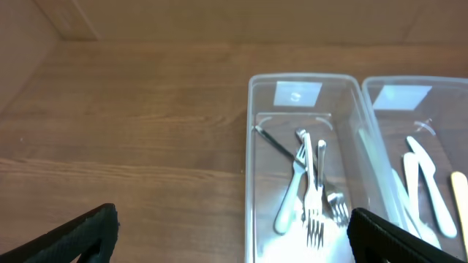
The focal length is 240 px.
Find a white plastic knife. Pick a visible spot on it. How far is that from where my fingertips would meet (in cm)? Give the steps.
Where the fingertips would meet: pixel (232, 216), depth ≈ 9.5 cm
White plastic knife: pixel (446, 223), depth ≈ 35.5 cm
Ahead = object depth − fingertip depth = 35.5 − 9.5 = 26.0 cm
Right of the fingertips ≈ 32.1 cm
Down from the fingertips ≈ 10.4 cm
Distance = √(ahead² + right² + down²) = √(26.0² + 32.1² + 10.4²) = 42.6 cm
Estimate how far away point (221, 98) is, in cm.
52.6
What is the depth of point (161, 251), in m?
0.359
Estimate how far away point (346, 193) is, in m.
0.396
